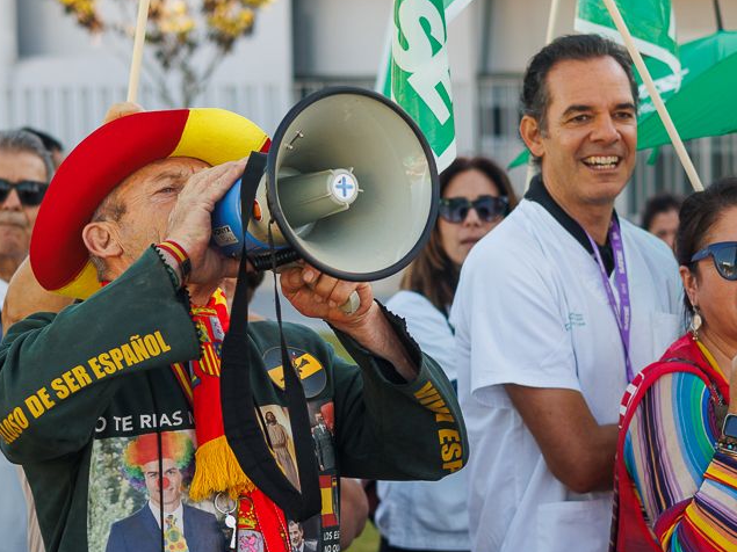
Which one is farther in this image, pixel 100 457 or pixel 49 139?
pixel 49 139

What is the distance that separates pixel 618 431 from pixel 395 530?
1322 mm

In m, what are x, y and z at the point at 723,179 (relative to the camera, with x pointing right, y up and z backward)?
(0.78, 0.21, -3.63)

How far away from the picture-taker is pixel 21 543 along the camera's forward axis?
4.42m

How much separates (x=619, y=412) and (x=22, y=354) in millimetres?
1502

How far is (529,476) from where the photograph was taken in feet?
11.8

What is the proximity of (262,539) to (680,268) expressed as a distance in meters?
1.29

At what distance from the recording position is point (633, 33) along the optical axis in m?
4.73

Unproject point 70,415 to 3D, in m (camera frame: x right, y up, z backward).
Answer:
(-0.45, -0.21, -2.49)

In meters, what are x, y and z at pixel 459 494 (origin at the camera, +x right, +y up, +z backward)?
(0.25, -0.60, -4.56)

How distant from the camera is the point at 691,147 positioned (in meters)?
16.6

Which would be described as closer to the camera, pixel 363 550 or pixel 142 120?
pixel 142 120

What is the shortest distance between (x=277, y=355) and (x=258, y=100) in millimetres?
19200

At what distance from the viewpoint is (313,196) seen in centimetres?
251

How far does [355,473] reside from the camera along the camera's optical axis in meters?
2.93

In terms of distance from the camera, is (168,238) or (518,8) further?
(518,8)

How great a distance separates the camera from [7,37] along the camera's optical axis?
25.0 m

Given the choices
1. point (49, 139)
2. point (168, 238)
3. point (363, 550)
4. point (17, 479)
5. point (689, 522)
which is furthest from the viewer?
point (363, 550)

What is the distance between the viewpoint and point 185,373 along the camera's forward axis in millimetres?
2676

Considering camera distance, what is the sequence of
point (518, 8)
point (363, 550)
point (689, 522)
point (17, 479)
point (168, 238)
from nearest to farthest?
point (168, 238), point (689, 522), point (17, 479), point (363, 550), point (518, 8)

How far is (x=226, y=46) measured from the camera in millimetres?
21010

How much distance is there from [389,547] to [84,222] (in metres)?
2.20

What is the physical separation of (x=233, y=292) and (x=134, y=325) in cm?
23
